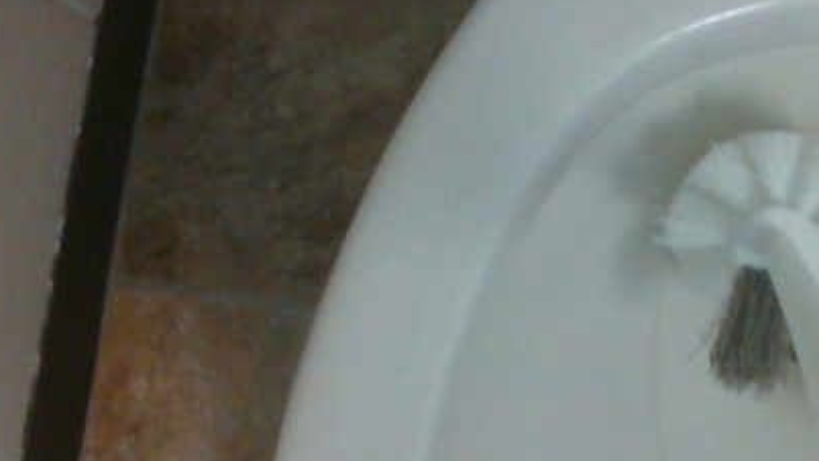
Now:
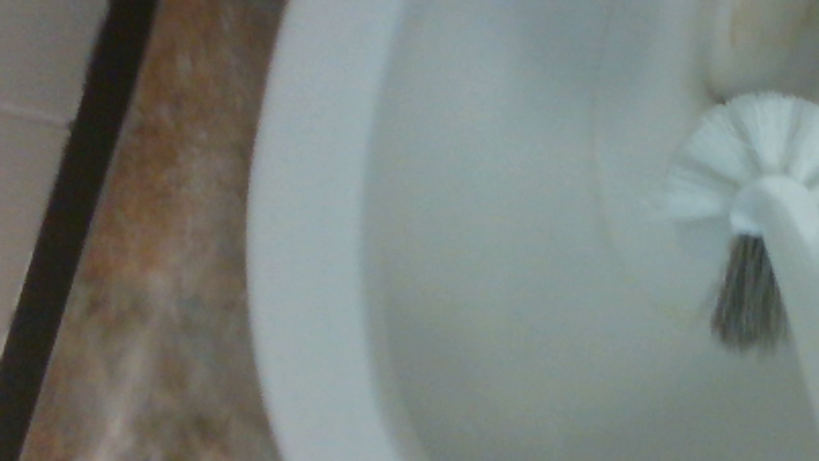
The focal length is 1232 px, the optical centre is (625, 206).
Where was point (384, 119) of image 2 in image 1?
out of view
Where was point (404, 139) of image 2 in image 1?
out of view
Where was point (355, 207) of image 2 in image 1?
out of view
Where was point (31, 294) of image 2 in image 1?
out of view
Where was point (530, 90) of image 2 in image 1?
out of view
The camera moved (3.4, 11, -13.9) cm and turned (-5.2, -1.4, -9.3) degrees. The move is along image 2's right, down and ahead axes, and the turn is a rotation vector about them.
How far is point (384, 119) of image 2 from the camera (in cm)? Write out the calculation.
Same point in image 1: out of view, so can't triangulate
Depth by eye ≈ 47.4 cm
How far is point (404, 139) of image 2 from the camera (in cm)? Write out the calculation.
Same point in image 1: out of view, so can't triangulate
Depth by eye ≈ 50.7 cm
